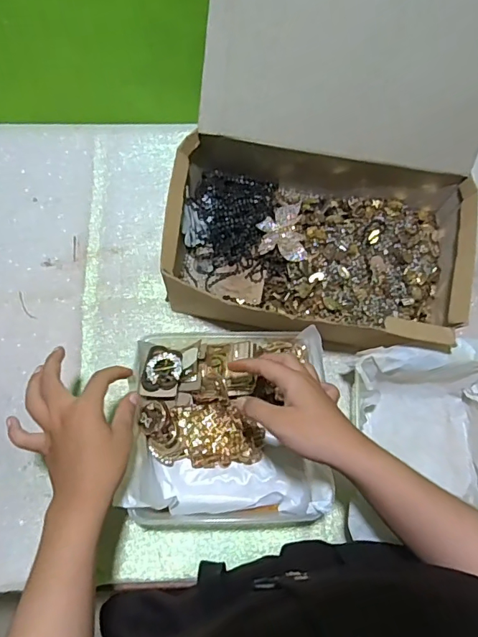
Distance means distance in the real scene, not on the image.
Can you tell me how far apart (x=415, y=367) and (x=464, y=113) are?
10.89 inches

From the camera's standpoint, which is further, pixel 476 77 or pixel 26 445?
pixel 476 77

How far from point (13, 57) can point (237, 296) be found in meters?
0.39

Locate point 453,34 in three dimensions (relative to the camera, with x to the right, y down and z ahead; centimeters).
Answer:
(21.4, -28.3, 48.9)

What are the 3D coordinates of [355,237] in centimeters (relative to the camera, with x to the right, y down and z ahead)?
(14.6, -10.1, 60.3)

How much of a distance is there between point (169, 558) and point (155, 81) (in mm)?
565

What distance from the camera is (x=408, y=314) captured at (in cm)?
57.0

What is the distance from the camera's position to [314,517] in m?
0.45

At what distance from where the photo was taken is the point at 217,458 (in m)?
0.51

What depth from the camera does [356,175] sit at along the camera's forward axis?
593 millimetres

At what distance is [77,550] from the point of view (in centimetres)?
35.1

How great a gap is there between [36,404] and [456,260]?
17.74 inches

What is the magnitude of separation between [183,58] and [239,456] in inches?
18.84

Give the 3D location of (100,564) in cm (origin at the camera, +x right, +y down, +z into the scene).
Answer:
(-14.8, 26.1, 49.8)

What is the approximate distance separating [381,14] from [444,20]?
0.203ft

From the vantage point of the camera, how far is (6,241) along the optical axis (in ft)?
2.06

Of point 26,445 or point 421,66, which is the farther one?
point 421,66

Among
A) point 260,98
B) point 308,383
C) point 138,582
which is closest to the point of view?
point 308,383

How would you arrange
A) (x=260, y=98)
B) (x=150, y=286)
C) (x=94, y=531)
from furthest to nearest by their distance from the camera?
(x=150, y=286)
(x=260, y=98)
(x=94, y=531)

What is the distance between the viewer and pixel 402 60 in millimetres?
516

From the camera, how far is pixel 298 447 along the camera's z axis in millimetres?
384

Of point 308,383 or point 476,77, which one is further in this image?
point 476,77

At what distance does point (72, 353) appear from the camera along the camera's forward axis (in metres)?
0.58
